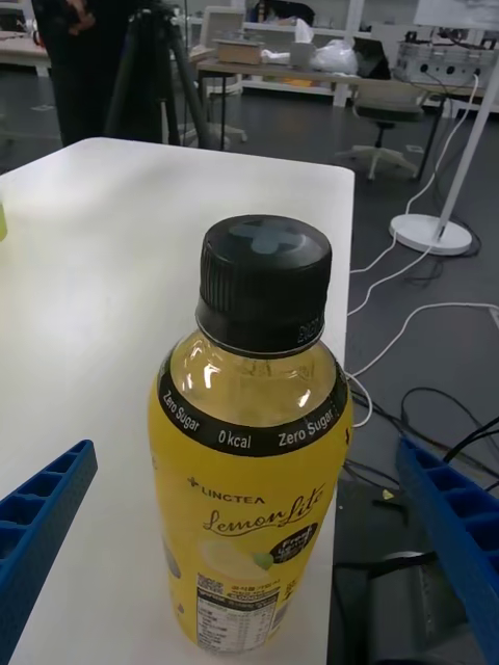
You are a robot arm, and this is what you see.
[request] If you spun the picture half a turn, which of the cap at (254, 285) or the bottle at (250, 434) would sit higher in the frame?
[reply] the bottle
[request] For a loop over y counting up from 0 in top-left-origin pixel coordinates, which is reached first, the cap at (254, 285) or the bottle at (250, 434)?
[reply] the cap
